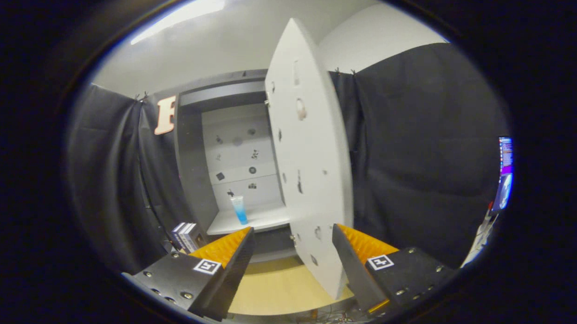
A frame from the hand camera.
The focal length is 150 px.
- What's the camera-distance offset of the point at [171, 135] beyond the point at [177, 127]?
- 363 mm
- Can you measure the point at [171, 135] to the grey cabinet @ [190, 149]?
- 486 mm
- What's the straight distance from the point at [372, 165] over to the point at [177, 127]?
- 1258 mm
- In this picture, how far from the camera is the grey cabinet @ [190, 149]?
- 523 mm
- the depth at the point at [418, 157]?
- 680 mm
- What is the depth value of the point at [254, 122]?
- 800 mm
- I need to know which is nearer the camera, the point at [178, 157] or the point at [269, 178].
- The point at [178, 157]
